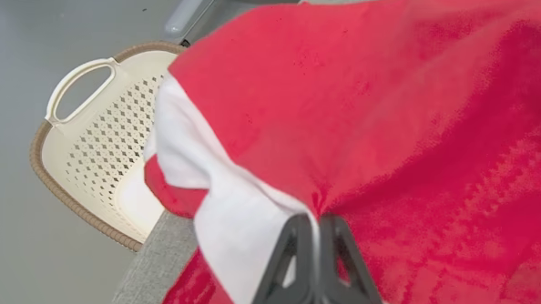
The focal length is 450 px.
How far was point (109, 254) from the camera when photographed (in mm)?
650

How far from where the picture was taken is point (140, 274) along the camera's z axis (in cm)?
19.4

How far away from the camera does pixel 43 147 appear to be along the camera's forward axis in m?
0.59

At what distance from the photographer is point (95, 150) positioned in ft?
2.11

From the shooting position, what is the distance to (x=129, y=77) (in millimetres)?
661

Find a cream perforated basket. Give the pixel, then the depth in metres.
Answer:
(98,139), 0.650 metres

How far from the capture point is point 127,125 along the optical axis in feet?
2.21

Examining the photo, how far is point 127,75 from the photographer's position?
658 millimetres

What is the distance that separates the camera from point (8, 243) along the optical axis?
0.72 metres
